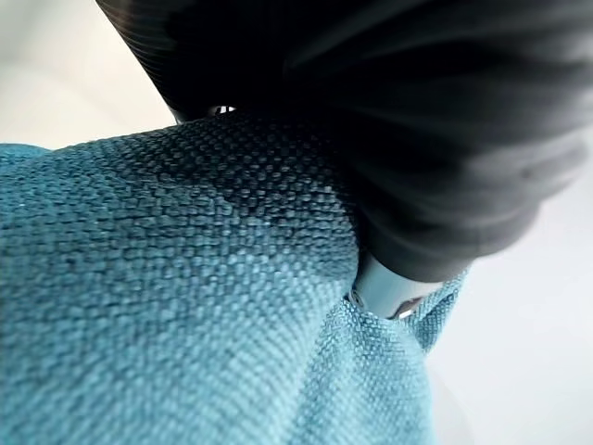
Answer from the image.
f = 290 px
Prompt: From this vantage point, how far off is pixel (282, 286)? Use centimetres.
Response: 6.4 cm

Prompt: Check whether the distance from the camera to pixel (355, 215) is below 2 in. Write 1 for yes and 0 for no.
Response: 0

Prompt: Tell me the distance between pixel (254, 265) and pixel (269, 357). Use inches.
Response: 0.8 in

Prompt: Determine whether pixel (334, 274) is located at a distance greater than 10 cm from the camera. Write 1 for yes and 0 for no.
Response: 0

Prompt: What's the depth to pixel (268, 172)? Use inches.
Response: 2.4 in

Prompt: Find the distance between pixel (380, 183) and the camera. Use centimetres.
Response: 6.1 cm

